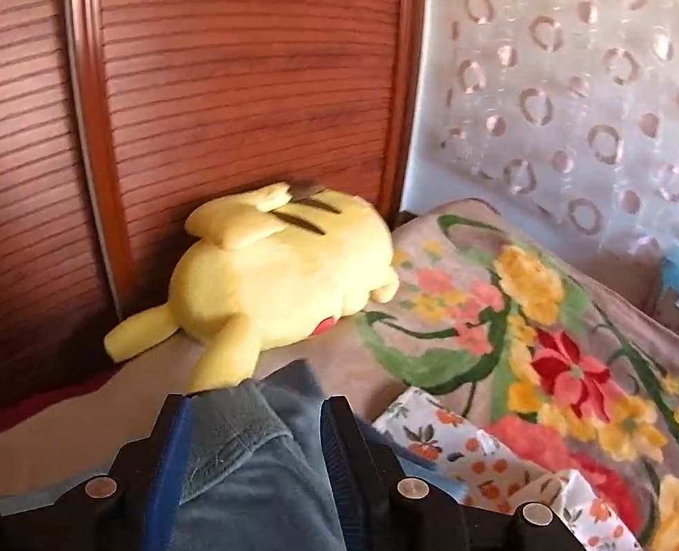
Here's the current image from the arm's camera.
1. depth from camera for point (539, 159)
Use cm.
Maybe 99.9 cm.
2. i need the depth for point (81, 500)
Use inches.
Estimated at 2.4 in.
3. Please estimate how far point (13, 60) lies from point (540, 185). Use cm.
Looks like 112.8 cm.
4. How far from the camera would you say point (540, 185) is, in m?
It's about 1.026 m away.
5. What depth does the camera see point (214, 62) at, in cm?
Roughly 55.0 cm.
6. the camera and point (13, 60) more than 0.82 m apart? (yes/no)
No.
